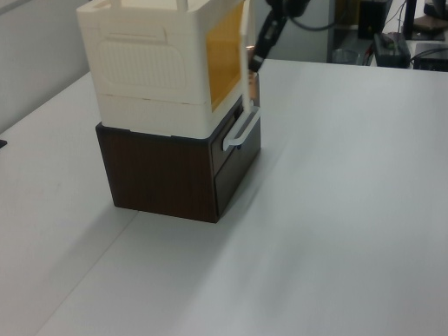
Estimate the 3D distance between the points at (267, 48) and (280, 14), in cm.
5.9
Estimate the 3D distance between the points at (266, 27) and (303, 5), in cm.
7.1
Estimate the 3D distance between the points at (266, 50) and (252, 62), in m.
0.06
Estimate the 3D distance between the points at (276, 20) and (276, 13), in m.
0.01
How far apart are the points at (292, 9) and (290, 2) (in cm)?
1.4
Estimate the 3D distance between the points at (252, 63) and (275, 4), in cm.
12.4
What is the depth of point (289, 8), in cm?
88.4
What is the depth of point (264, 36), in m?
0.90
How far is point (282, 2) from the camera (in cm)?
88.0
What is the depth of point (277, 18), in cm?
89.8
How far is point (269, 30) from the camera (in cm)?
89.9
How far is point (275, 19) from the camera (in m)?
0.90
